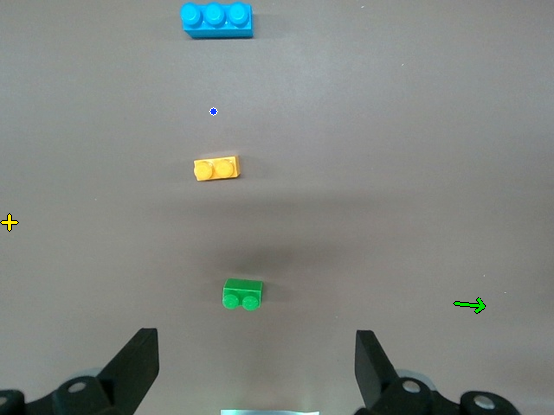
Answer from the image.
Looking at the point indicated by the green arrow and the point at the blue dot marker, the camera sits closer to the point at the blue dot marker.
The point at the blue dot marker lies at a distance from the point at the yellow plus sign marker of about 40.1 cm.
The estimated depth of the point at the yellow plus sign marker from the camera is 56.9 cm.
